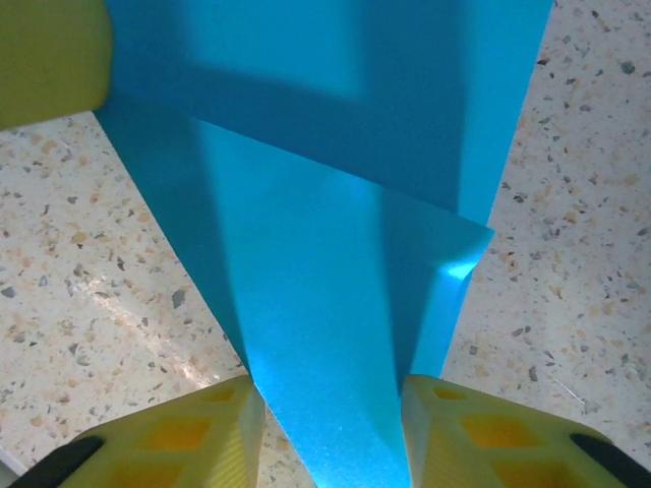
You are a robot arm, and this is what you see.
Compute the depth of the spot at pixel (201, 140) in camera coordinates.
10.3 cm

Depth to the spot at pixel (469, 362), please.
10.6 cm

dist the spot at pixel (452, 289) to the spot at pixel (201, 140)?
7.5 cm

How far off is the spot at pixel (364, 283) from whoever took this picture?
10.1 cm

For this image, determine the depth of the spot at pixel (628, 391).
10.4 cm

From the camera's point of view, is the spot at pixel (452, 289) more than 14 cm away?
No

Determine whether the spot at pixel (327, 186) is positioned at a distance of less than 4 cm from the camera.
No

